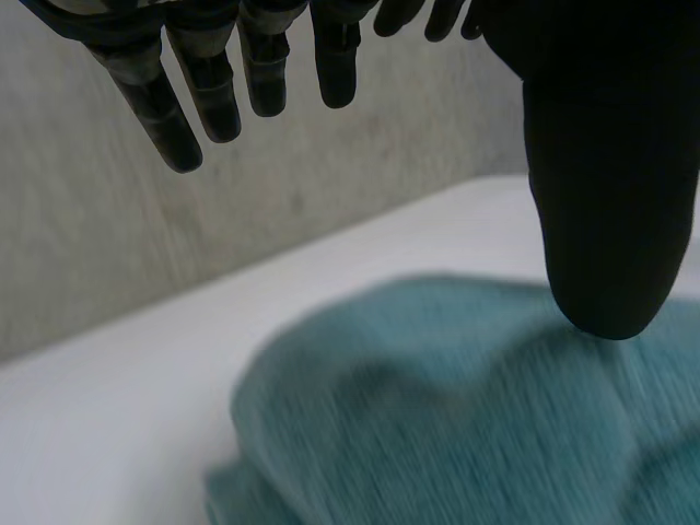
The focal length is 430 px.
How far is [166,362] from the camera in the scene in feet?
1.38

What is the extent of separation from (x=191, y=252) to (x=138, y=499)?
1.281 ft

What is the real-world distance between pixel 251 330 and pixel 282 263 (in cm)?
20.5

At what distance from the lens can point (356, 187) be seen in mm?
751

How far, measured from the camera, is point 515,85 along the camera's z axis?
3.163ft

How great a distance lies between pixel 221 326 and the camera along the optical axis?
0.47 metres

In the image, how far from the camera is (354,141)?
737mm

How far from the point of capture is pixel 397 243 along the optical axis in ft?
2.05

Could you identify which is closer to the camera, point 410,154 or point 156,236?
point 156,236

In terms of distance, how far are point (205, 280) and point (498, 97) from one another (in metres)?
0.73

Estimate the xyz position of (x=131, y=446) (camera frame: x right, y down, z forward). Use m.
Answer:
(-0.159, 0.131, 0.309)

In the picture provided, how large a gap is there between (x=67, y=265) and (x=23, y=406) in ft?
0.61

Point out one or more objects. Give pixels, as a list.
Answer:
- towel (459, 416)

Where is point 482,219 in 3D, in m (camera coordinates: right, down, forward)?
(0.198, -0.071, 0.644)

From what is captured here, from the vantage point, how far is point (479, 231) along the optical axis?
23.46 inches

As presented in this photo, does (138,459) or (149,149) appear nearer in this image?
(138,459)

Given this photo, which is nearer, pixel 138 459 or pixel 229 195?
pixel 138 459

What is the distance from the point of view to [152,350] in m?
0.45
